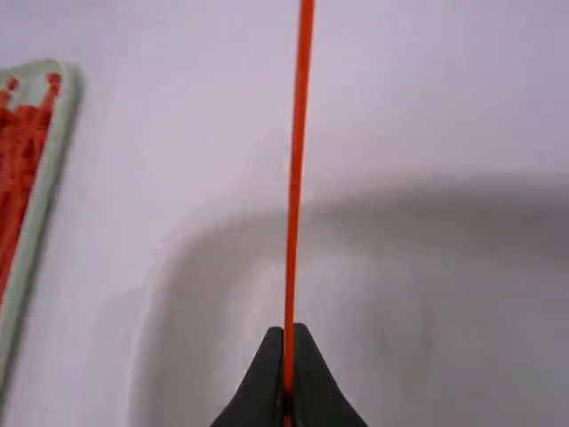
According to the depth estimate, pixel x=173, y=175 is 20.5 centimeters from the camera.
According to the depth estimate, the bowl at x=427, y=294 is 13.5 centimeters from the camera.
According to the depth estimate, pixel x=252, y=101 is 19.8 centimeters from the camera.
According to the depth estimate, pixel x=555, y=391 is 11.3 centimeters from the camera.
